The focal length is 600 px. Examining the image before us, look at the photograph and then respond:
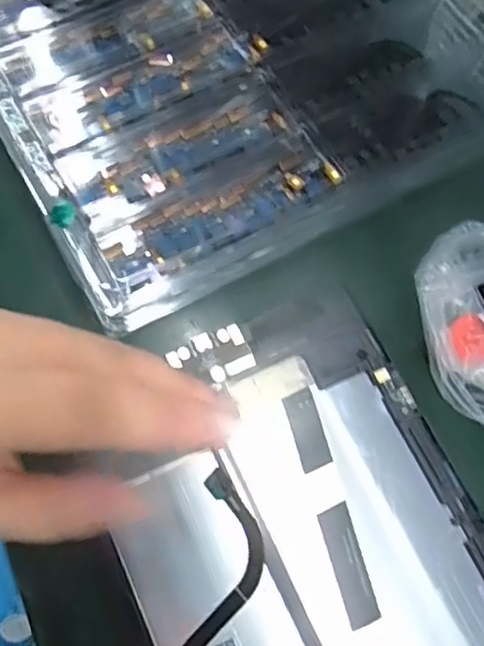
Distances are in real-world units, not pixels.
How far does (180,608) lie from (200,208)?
0.602ft

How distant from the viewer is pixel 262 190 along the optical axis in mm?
310

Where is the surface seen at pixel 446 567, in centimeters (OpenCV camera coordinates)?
(8.3, 10.0, 26.2)

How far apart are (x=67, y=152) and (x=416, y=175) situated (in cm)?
18.6

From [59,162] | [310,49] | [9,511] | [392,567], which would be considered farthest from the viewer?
[310,49]

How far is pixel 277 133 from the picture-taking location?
316mm

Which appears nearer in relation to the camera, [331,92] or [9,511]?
[9,511]

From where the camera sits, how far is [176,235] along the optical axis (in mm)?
301

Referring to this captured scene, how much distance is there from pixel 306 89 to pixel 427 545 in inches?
9.02

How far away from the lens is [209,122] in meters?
0.320

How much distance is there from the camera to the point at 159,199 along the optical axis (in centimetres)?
29.6

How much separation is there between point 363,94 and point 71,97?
159mm

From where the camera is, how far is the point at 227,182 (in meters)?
0.306

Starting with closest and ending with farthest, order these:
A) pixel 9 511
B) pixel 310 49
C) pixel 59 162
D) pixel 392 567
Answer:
1. pixel 9 511
2. pixel 392 567
3. pixel 59 162
4. pixel 310 49

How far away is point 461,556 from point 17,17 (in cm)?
35.1

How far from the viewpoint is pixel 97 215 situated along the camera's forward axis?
0.947 ft

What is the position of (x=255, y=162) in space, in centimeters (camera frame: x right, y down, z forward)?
(0.6, -8.3, 30.9)

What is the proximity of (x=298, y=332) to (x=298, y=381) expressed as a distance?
23 millimetres

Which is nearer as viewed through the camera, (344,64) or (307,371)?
(307,371)

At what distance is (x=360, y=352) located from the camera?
28.5cm

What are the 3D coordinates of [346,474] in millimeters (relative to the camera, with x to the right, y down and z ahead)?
(45, 65, 272)

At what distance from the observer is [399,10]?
36.2cm

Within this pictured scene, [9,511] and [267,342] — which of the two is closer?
[9,511]
